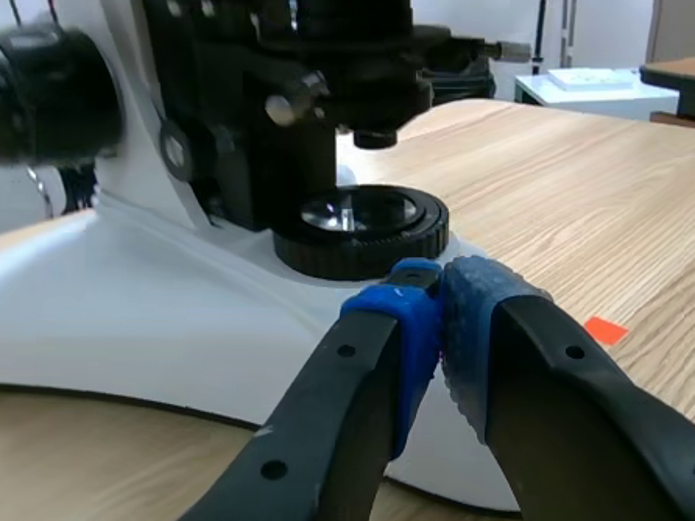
Prompt: Estimate how far from the lens pixel [122, 482] is. Measure in mm. Digits only.
Response: 228

Prompt: What's the depth of the round lamp lens at [363, 226] in this frame, in mm? Digits only.
Response: 213

Prompt: From the camera, how far is pixel [33, 251], in mm? Digits only.
Response: 281

Prompt: camera to pixel [119, 191] distance pls
Measure in mm. Digits only.
Response: 292

Prompt: how about pixel [462, 454], is it farther than 400 mm from the camera
Write 1 for yes and 0 for no.
Response: 0

Prompt: I'm wondering how far pixel [208, 17] is from pixel [462, 454]. Measure in mm. Digits only.
Response: 161

Prompt: Next, the distance between the round lamp lens at [363, 226] and pixel [343, 462]. Measure in mm. Digits only.
Response: 144

